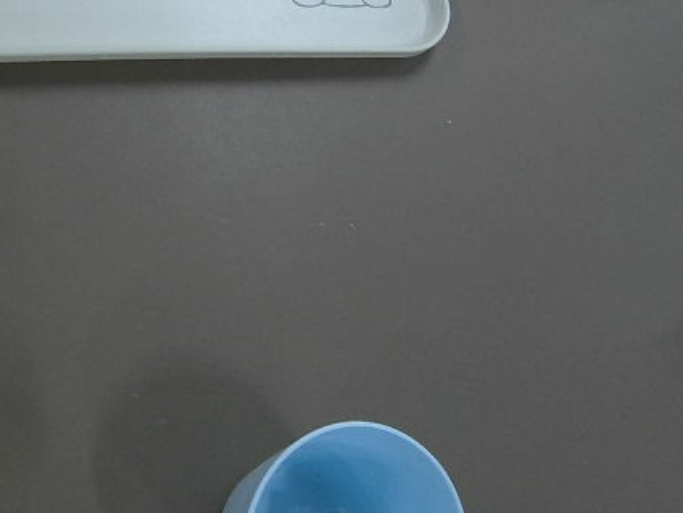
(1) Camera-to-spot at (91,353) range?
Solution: approx. 12.0 inches
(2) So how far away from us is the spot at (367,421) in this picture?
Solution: approx. 13.4 inches
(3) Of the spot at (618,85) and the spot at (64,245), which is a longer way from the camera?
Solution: the spot at (618,85)
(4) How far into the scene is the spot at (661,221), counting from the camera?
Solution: approx. 17.3 inches
